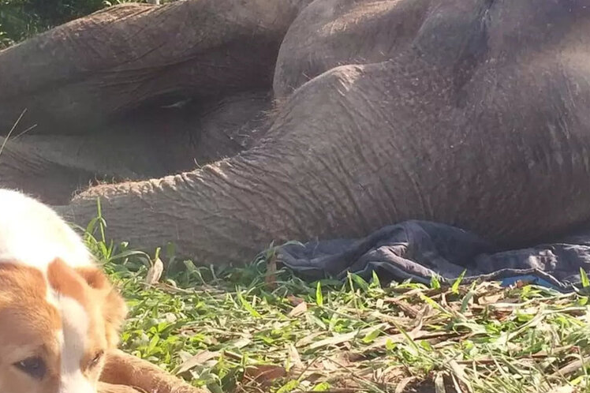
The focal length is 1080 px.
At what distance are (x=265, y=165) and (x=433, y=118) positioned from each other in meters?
0.53

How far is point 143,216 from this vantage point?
3237 millimetres

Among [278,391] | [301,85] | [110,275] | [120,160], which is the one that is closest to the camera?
[278,391]

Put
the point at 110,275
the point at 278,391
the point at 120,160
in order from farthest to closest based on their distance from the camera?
the point at 120,160, the point at 110,275, the point at 278,391

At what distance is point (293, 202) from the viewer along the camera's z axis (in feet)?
10.7

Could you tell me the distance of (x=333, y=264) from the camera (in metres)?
3.08

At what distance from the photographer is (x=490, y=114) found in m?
3.23

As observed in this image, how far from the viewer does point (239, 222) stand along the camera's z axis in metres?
3.22

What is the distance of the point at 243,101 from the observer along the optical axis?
4495 millimetres

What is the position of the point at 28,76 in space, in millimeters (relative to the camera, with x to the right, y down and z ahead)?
(-1078, -482, 4312)

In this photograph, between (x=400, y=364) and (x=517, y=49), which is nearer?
(x=400, y=364)

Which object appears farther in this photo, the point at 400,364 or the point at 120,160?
the point at 120,160

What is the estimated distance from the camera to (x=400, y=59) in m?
3.42

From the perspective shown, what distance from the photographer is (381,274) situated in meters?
3.03

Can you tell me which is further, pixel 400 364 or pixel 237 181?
pixel 237 181

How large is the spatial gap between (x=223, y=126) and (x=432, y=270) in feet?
5.43

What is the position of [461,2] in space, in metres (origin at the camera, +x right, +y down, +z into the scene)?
(0.53, -0.62, 3.45)

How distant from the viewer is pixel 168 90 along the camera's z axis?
451 cm

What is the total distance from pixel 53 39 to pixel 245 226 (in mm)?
1606

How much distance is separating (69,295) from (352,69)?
156 cm

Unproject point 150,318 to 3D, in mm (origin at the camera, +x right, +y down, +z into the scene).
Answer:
(-358, 301, 2661)

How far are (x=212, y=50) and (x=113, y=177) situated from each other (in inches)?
29.4

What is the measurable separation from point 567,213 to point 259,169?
0.97 meters
